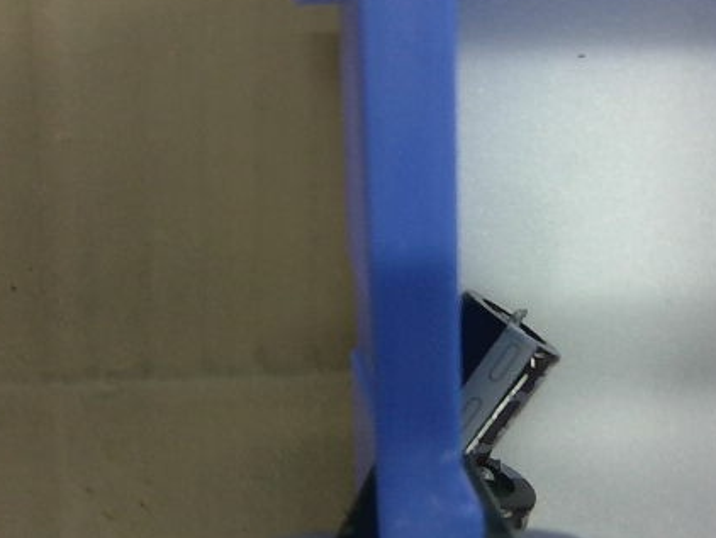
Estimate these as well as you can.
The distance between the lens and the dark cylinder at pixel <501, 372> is 261 mm.
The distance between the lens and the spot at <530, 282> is 297 mm.
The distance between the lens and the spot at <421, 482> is 117 mm.
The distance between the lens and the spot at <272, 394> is 301 mm.
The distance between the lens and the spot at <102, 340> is 285 mm.
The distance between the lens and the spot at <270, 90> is 270 mm.
